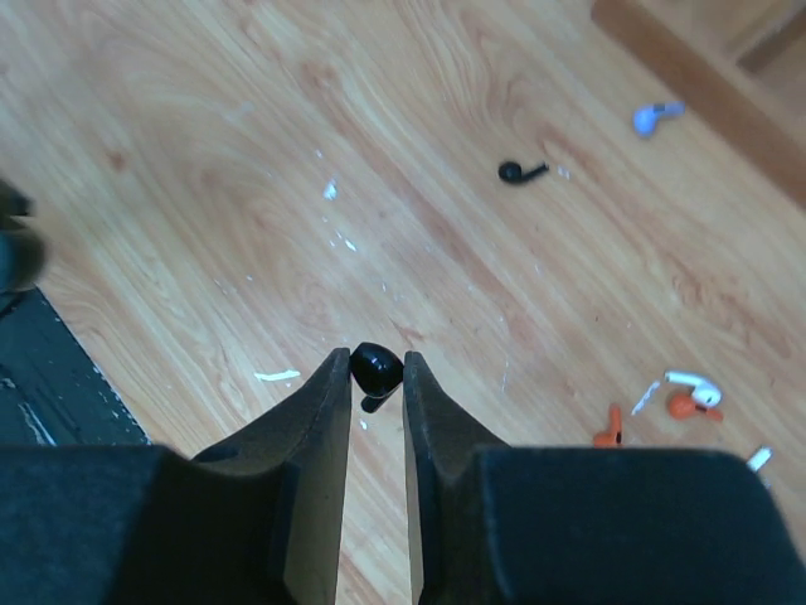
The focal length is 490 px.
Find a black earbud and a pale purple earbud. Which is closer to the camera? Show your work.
Black earbud: pixel (375, 368), depth ≈ 13.9 cm
Pale purple earbud: pixel (655, 117), depth ≈ 30.7 cm
Depths: 13.9 < 30.7
Closer to the camera: black earbud
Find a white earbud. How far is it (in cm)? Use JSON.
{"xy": [690, 378], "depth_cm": 30.5}
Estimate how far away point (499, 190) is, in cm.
33.1
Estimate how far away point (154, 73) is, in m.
0.37
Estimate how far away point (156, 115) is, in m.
0.37
